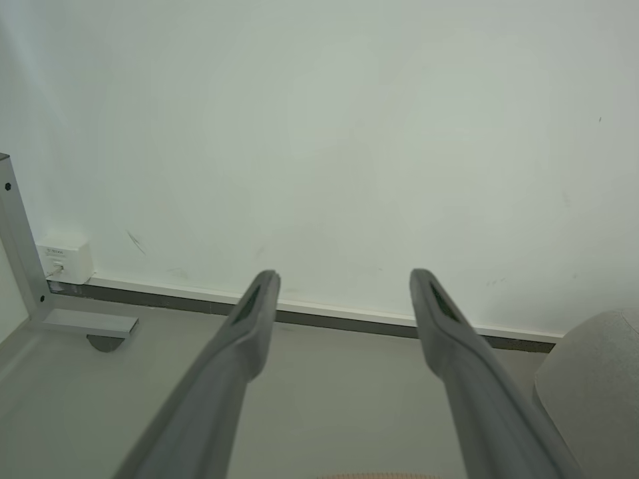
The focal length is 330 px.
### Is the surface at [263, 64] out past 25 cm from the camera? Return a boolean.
true

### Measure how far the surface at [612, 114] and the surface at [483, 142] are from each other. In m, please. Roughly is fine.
about 0.25 m

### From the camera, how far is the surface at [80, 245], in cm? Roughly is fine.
about 70 cm

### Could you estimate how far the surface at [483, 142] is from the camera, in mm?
about 610 mm

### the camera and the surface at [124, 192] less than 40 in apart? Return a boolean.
true

